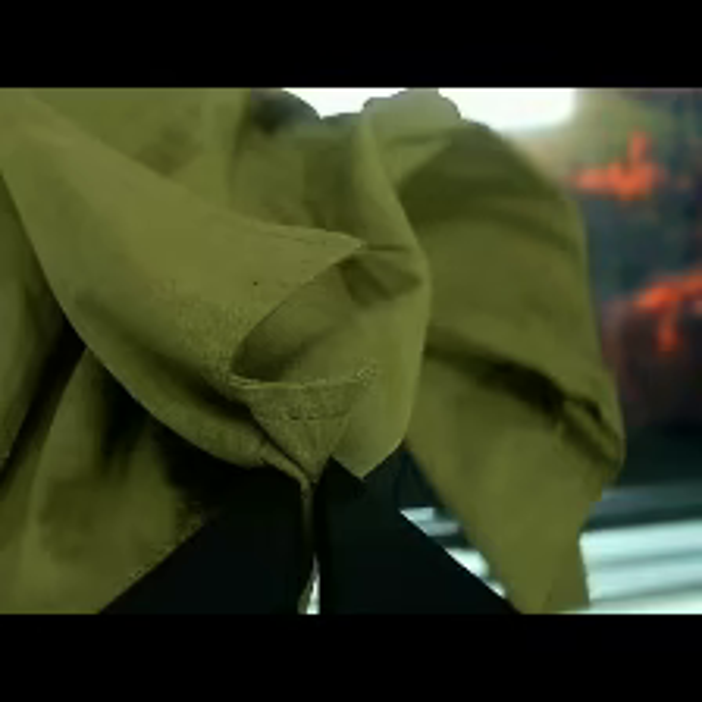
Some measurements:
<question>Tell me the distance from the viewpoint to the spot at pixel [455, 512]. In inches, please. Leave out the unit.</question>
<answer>16.6</answer>
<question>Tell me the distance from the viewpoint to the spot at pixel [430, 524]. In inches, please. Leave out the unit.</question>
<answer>17.0</answer>
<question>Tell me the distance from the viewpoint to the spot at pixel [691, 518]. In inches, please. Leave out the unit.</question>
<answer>16.8</answer>
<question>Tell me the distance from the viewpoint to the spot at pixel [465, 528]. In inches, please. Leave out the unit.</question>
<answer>16.5</answer>
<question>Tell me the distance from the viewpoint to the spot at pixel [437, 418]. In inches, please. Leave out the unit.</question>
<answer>16.9</answer>
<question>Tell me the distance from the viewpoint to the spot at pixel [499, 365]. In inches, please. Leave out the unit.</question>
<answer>16.8</answer>
